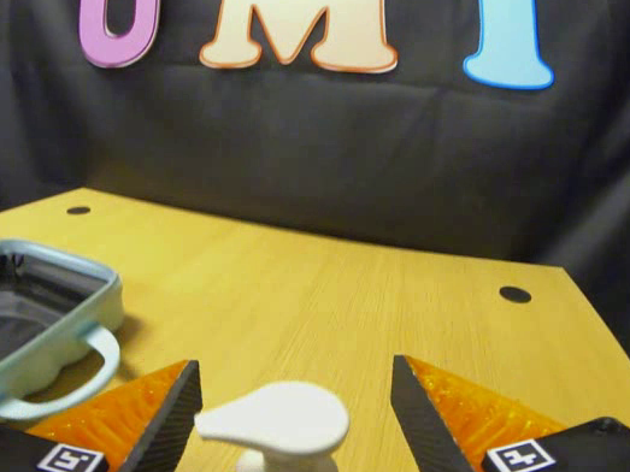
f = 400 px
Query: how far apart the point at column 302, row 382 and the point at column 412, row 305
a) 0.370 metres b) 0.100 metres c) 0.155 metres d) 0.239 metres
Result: d)
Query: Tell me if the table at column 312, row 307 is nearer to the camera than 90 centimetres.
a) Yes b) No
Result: a)
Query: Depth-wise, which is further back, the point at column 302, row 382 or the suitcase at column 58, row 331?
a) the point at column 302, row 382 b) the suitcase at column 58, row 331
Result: a)
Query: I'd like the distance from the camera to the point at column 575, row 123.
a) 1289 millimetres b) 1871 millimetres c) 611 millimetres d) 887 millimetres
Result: c)
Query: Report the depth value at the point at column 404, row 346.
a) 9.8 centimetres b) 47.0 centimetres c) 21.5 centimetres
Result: b)
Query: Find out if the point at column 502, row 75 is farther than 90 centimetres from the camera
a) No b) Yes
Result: a)
